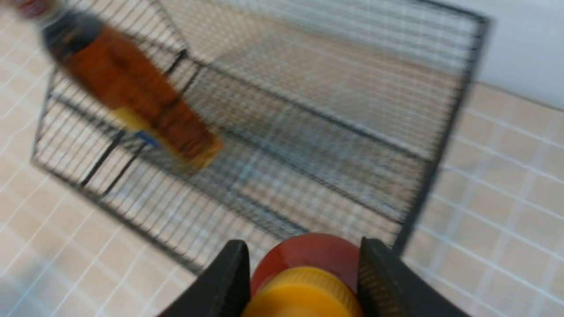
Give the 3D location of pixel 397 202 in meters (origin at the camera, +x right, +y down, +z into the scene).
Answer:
(0.134, 0.047, 0.467)

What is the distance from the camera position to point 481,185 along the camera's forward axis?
460 mm

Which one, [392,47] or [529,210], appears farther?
[392,47]

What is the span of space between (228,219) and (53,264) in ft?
0.763

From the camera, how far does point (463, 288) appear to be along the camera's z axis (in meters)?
0.420

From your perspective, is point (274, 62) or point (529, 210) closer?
point (529, 210)

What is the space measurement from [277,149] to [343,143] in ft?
0.283

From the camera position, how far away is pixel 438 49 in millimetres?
525

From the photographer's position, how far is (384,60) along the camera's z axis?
0.544m

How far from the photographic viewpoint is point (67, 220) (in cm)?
52.9

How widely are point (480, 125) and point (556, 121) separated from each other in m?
0.086

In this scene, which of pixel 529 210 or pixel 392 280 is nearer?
pixel 392 280

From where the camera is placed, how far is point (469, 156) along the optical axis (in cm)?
47.5

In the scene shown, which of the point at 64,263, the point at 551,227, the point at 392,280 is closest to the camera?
the point at 392,280

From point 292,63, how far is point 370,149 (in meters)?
0.174

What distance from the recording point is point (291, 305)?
90 mm

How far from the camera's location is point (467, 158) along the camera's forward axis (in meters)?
0.474

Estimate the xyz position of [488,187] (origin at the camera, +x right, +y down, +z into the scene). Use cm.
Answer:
(23.6, 2.9, 45.8)

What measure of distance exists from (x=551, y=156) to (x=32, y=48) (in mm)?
764

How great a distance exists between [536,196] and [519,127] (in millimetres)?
86

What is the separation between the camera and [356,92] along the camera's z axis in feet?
1.752

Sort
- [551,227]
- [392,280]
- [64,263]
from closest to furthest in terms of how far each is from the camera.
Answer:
[392,280] → [551,227] → [64,263]

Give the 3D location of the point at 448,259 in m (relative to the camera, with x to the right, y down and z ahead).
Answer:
(0.180, 0.106, 0.435)
